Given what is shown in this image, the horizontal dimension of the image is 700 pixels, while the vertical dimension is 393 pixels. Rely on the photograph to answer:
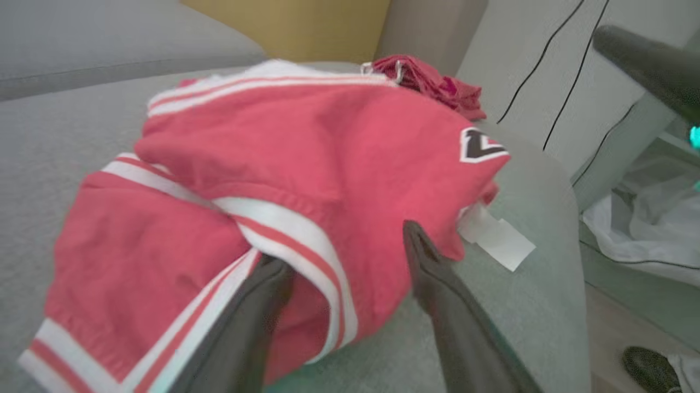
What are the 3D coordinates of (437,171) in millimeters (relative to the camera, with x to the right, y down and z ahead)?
(38, -16, 115)

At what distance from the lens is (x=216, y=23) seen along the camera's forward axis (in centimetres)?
52.3

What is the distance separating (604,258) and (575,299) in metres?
0.64

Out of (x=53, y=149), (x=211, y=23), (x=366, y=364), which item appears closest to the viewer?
(x=366, y=364)

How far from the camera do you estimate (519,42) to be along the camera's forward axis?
771 millimetres

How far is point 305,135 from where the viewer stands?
110mm

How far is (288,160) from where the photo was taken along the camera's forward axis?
101mm

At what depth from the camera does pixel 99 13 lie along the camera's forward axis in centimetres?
37.7

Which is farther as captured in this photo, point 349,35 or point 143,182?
point 349,35

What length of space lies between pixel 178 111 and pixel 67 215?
6.4 centimetres

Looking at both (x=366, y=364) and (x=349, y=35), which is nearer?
(x=366, y=364)

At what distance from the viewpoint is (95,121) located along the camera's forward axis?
166 mm

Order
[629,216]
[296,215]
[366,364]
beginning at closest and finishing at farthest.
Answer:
[296,215]
[366,364]
[629,216]

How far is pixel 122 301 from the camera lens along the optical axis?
94 millimetres

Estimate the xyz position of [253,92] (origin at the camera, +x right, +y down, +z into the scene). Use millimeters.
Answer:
(-44, -54, 123)

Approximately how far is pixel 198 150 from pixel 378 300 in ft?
0.29

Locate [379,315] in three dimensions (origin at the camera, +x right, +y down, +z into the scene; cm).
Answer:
(1.2, 4.2, 10.4)

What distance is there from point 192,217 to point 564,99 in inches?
40.27

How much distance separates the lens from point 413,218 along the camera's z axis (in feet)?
0.36

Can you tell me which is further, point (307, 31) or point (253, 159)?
point (307, 31)

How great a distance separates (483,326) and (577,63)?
996mm

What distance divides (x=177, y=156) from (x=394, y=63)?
0.31m

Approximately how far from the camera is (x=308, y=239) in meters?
0.09
